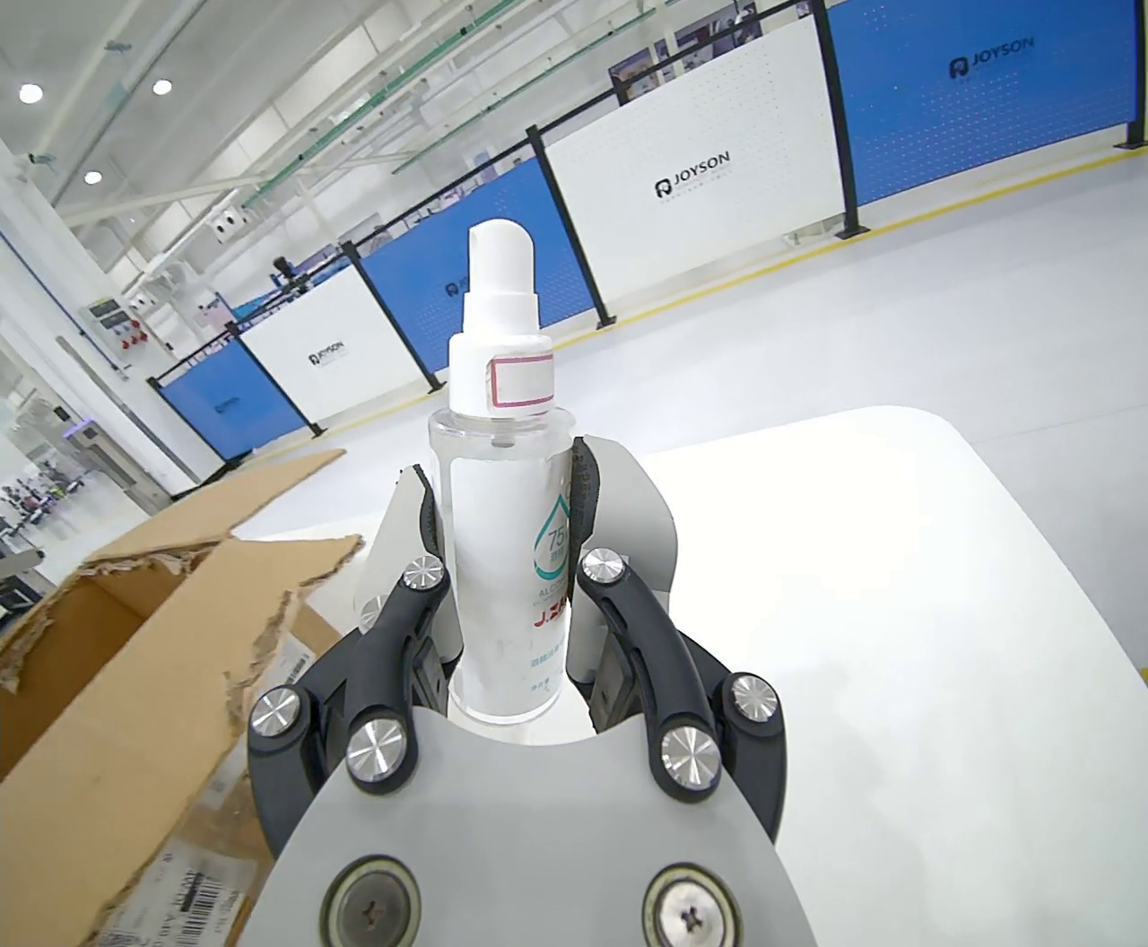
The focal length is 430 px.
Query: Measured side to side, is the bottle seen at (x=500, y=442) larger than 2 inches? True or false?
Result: false
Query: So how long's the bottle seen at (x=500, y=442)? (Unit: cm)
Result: 12.9 centimetres or so.
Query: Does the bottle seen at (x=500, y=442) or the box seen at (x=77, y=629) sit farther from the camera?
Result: The box is further.
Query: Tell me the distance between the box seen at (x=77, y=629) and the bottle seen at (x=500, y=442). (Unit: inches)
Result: Somewhere around 21.4 inches.
